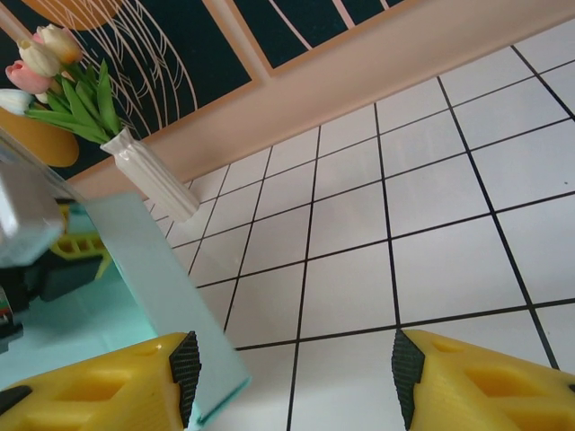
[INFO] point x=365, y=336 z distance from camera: 32 cm
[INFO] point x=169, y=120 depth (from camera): 70 cm
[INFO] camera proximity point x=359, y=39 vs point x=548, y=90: point x=548, y=90
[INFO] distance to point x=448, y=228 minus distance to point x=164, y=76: -29 cm
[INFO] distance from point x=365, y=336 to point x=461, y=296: 9 cm
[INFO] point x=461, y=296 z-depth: 30 cm
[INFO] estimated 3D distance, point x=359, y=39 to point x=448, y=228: 36 cm
